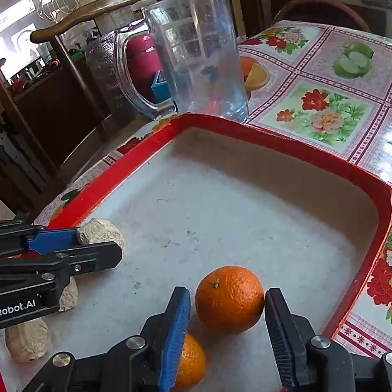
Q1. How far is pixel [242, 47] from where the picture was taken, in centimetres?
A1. Roughly 33 centimetres.

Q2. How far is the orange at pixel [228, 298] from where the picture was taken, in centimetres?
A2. Roughly 11 centimetres.

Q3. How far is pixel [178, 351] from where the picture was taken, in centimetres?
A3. Roughly 8 centimetres.

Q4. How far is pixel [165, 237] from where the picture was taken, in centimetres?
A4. Roughly 18 centimetres.

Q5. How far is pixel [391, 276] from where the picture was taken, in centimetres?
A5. Roughly 12 centimetres.

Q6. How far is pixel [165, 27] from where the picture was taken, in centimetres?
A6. Roughly 19 centimetres.

